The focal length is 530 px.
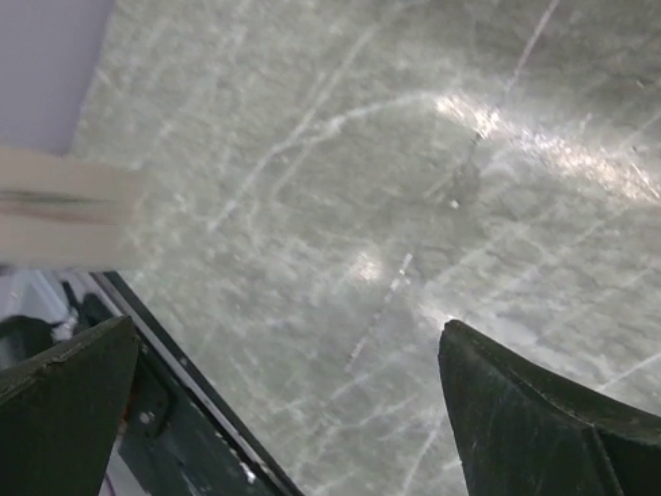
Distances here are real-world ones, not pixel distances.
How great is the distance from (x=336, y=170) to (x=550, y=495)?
0.35 m

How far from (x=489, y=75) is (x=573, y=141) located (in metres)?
0.07

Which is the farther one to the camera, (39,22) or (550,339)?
(39,22)

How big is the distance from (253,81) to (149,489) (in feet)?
1.37

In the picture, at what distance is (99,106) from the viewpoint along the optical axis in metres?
0.64

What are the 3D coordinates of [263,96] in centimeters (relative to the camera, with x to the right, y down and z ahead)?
(-6.0, -13.3, 47.2)

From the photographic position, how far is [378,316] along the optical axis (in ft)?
1.27

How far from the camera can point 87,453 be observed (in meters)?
0.11

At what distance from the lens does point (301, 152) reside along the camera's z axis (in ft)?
1.45

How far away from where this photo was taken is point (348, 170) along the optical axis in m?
0.41

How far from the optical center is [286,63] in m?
0.46

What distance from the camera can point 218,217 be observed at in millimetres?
498

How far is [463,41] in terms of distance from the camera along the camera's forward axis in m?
0.36

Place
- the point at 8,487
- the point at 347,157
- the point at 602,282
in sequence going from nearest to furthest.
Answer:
the point at 8,487 → the point at 602,282 → the point at 347,157

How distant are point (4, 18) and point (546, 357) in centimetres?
64.9

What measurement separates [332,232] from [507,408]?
322mm

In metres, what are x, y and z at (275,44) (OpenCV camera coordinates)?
(-0.049, -0.178, 0.468)

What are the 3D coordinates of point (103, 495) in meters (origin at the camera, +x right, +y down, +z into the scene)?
(-0.258, 0.281, 0.580)

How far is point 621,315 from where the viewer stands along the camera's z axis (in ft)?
0.97

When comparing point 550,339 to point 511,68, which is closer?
point 550,339

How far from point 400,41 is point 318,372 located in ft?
0.84

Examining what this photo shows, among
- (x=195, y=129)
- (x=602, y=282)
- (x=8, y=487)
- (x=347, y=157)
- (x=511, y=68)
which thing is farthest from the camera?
(x=195, y=129)

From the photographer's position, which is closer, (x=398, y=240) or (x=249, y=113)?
(x=398, y=240)
